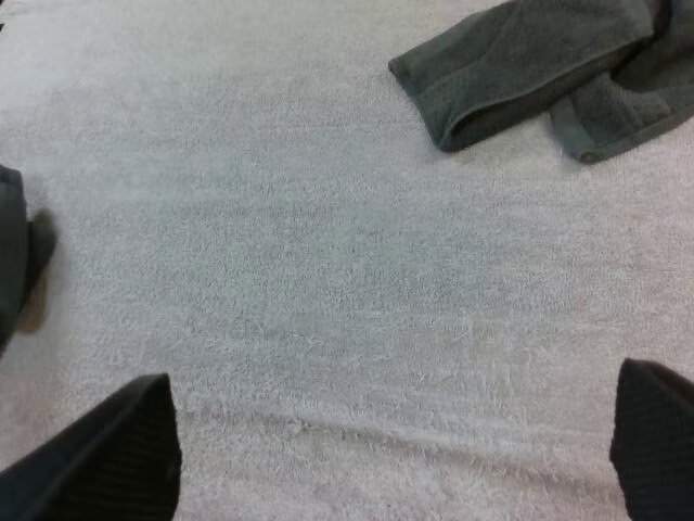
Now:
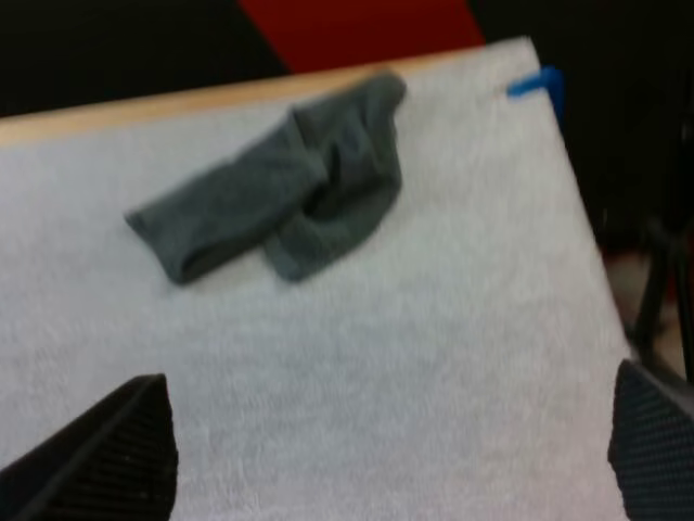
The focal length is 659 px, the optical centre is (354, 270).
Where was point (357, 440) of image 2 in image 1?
hidden
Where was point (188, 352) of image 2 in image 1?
[451, 230]
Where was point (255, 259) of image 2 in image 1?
[538, 129]
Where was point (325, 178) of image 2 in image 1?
[649, 32]
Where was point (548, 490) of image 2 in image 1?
out of view
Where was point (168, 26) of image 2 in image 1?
out of view
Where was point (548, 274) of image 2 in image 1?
out of view
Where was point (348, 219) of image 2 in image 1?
[669, 89]
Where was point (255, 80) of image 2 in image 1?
out of view
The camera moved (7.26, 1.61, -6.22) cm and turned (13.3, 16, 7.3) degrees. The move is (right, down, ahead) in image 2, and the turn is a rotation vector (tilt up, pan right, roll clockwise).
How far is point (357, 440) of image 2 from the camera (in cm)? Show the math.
Match in image 1: hidden, so can't triangulate
Estimated depth ~ 45.8 cm
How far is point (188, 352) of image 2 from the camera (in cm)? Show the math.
Match in image 1: (451, 230)
Lens distortion: small
Without the rotation = (451, 230) rotated by (-13.3, -16, -7.3) degrees = (269, 384)
Shift in x = 269 - 188 = 81 px
Pixels from centre = 269 - 354 = -85 px
Depth = (focal length * move right - pixels from centre * move ahead) / shift = (659 * 7.26 - (-85) * (-6.22)) / 81 = (4784.34 - 528.7) / 81 = 4255.64 / 81 = 52.5 cm
